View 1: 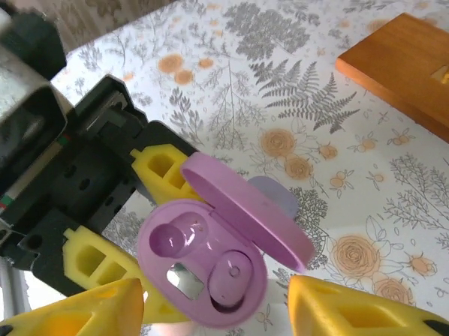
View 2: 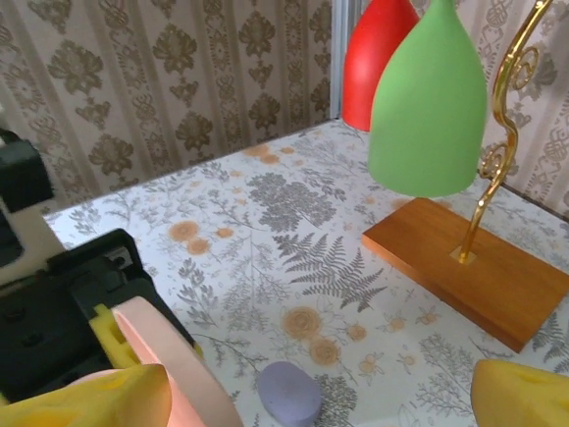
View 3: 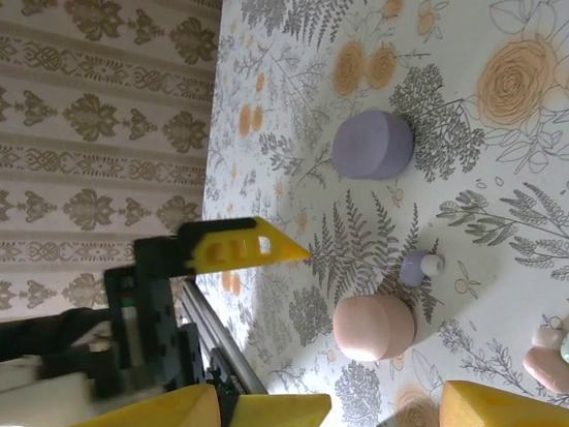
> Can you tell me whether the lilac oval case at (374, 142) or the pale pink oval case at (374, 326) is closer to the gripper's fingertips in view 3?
the pale pink oval case
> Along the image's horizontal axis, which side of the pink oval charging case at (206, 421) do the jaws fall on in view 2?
right
